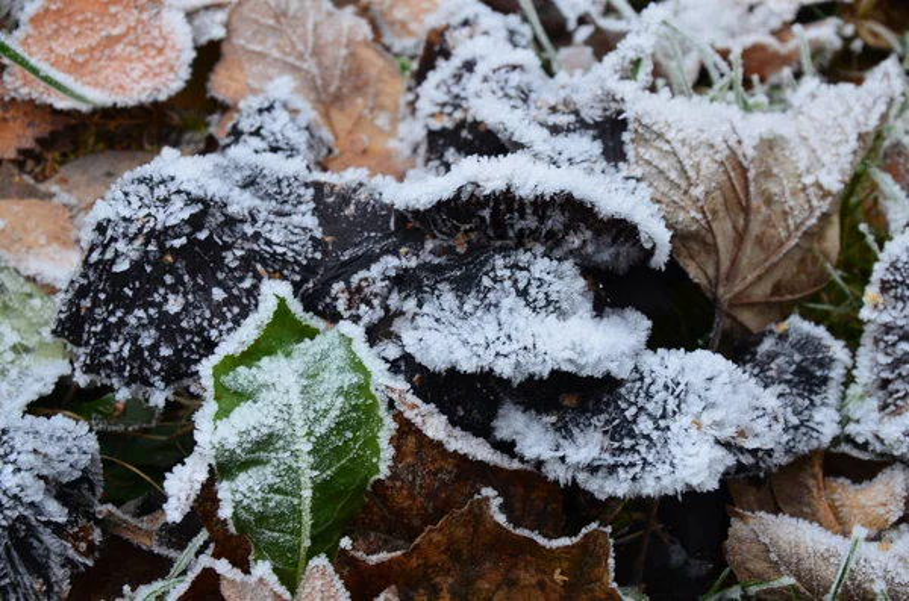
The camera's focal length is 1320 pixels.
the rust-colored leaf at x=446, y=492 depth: 226 mm
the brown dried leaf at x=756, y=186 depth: 251 mm
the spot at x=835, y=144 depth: 254 mm
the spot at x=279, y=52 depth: 291 mm
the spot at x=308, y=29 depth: 293 mm
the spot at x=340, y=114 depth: 292 mm
